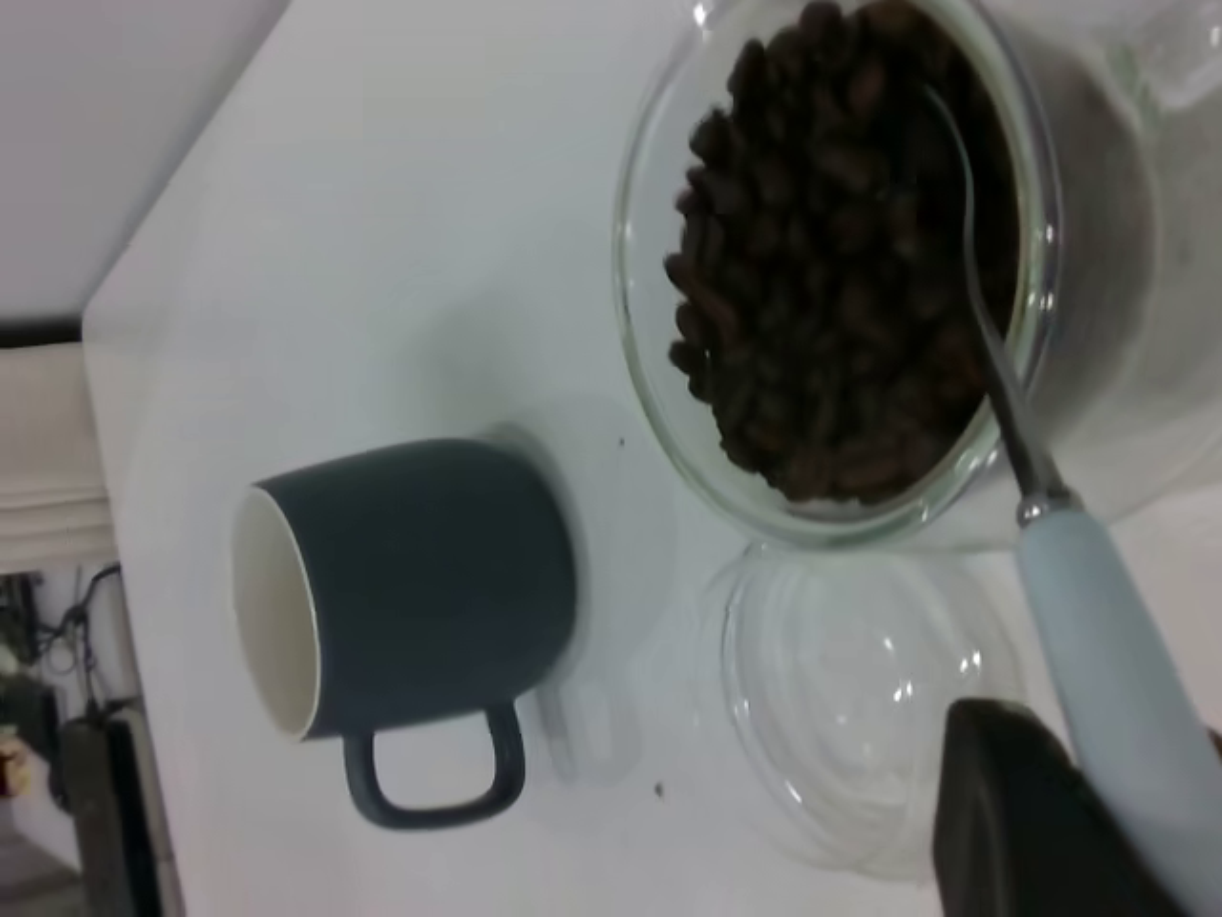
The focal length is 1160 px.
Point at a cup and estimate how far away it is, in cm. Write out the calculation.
Pixel: (405, 581)
Edge pixels: (375, 452), (455, 823)
Size in the image = √((455 - 375)² + (823 - 452)²) = 380 px
Physical size ≈ 11.7 cm
Distance = focal length × physical size / size in the image = 1160 × 11.7 / 380 = 35.7 cm
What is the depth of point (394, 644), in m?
0.332
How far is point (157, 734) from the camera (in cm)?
86.7
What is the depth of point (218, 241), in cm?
59.3
